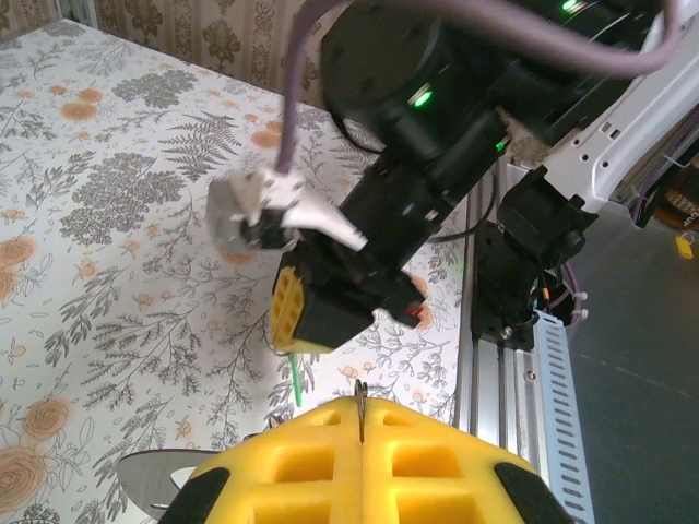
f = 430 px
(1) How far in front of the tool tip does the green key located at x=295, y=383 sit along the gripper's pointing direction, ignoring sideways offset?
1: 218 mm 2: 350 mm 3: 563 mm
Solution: 1
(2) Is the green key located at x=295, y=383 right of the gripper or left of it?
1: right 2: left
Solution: 2
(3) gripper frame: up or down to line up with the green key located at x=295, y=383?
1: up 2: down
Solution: 2
